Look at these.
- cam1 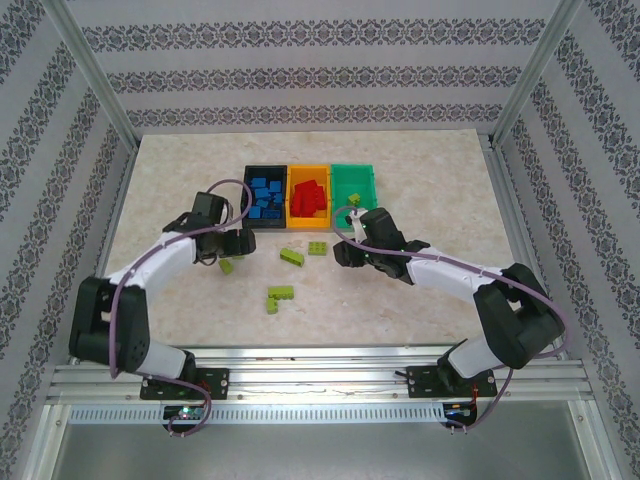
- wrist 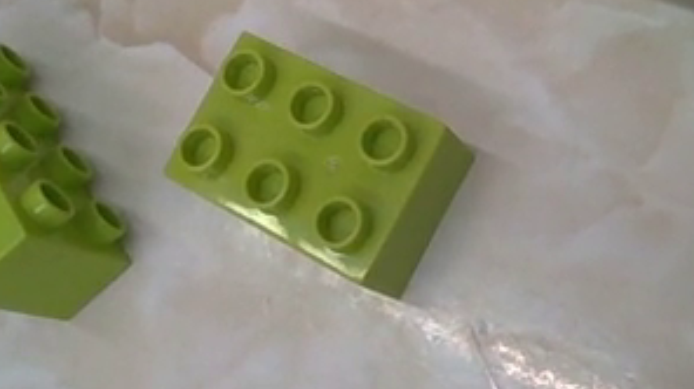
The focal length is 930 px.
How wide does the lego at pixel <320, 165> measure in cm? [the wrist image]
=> The width across the lego at pixel <320, 165> works out to 3.1 cm.
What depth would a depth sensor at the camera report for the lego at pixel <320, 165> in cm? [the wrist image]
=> From the lens, the lego at pixel <320, 165> is about 16.5 cm away.
